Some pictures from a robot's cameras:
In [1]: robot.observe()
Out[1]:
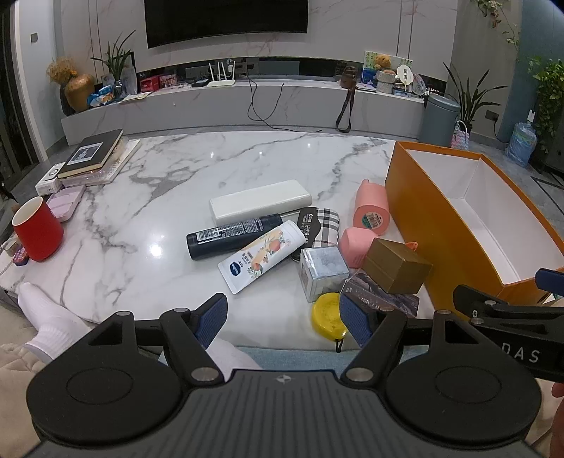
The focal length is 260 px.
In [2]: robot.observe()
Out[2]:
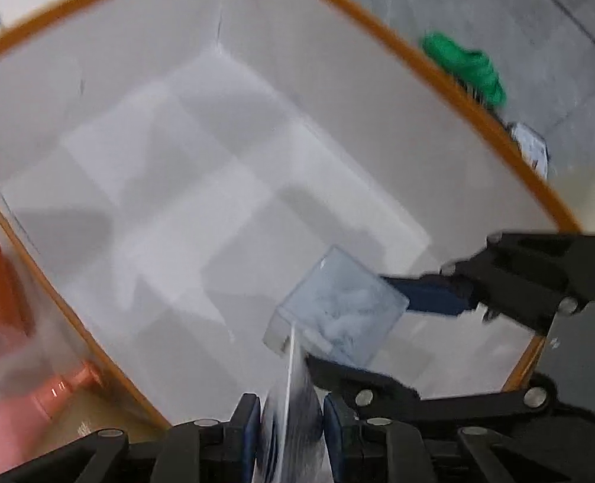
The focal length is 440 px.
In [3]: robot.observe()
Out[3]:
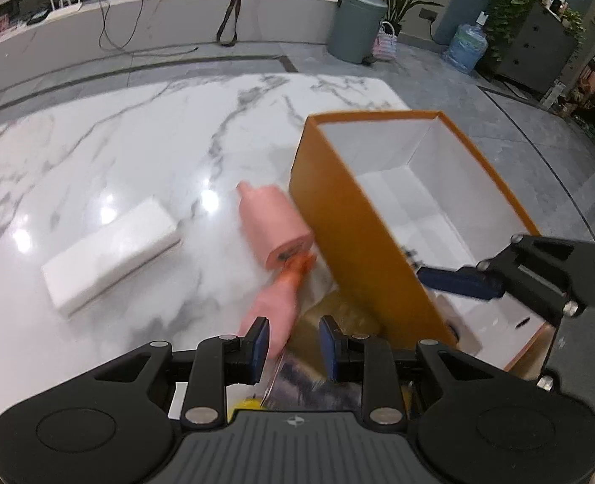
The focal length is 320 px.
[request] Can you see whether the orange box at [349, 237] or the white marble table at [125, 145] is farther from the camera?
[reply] white marble table
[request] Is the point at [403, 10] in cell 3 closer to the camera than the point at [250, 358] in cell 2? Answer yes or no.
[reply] no
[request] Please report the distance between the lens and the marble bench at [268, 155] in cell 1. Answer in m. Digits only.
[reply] 0.575
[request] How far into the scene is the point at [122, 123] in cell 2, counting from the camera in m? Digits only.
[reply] 0.289
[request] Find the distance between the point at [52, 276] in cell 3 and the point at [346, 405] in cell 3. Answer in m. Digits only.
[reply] 0.300
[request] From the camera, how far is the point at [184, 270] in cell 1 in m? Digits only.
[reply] 0.338
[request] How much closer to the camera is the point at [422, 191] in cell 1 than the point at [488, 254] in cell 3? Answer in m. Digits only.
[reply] 0.050
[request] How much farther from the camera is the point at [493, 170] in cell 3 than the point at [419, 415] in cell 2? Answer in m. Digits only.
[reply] 0.200
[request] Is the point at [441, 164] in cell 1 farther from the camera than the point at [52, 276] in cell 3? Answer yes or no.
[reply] yes
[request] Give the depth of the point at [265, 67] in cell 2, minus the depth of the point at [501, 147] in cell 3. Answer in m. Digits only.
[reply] -1.148
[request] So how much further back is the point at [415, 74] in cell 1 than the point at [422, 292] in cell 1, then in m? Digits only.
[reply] 1.271
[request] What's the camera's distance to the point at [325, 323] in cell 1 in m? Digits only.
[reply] 0.265
